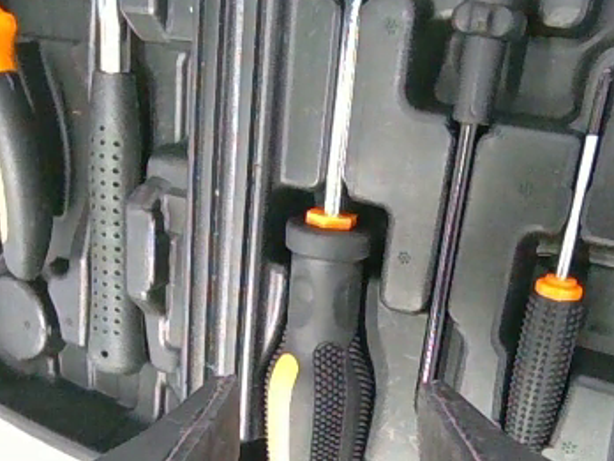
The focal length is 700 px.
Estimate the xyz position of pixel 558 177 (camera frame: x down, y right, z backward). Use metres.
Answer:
(-0.012, 0.058, -0.160)

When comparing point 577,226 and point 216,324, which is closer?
point 577,226

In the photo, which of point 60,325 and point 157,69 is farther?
point 60,325

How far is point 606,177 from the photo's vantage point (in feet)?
0.51

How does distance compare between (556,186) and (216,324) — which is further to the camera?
(216,324)

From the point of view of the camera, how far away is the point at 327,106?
18.7cm

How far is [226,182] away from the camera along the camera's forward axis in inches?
7.91

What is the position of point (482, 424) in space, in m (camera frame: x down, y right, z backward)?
(0.032, 0.029, -0.109)

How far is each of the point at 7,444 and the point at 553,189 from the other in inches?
11.31

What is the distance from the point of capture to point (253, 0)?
18.5 centimetres

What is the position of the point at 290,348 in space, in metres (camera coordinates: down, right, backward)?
(0.034, -0.005, -0.199)

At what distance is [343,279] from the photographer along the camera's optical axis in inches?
7.51

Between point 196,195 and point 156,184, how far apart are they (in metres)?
0.03

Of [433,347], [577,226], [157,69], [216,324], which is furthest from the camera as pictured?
[157,69]

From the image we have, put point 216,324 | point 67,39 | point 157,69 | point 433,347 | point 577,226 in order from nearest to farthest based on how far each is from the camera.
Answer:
point 577,226, point 433,347, point 216,324, point 157,69, point 67,39

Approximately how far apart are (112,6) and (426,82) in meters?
0.11

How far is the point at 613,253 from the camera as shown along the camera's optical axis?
160mm

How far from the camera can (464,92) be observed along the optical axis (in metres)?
0.17

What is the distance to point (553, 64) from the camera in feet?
0.56

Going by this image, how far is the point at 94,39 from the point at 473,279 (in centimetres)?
14.9

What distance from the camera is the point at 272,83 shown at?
0.19 m

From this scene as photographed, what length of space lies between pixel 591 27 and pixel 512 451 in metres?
0.11

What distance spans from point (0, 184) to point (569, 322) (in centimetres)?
19.2
